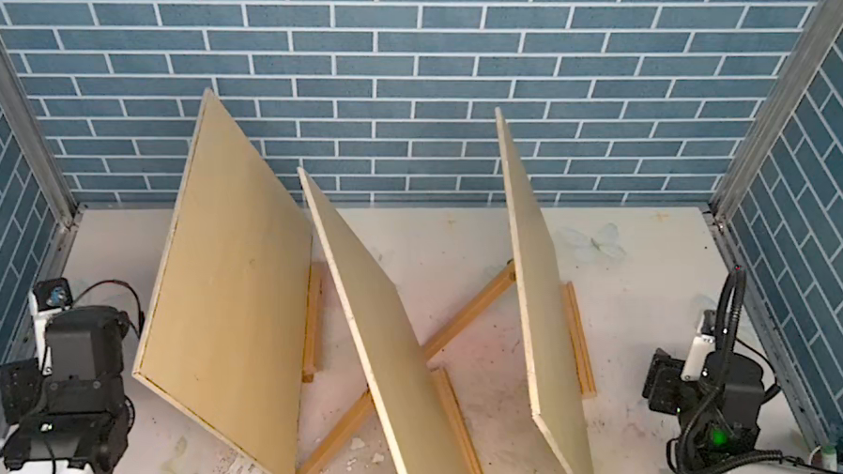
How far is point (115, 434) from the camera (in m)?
0.593
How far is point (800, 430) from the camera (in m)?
0.974
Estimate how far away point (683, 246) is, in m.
1.190
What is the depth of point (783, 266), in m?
1.110
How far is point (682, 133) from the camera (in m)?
1.169
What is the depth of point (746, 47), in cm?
104.6
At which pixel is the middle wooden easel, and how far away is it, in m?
(309, 366), 0.966 m
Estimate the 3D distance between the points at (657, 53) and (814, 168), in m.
0.288
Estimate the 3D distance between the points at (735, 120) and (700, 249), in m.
0.218
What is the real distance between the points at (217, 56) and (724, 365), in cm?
79.6
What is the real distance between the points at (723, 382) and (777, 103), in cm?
60.4
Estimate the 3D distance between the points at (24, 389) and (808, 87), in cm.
114.5
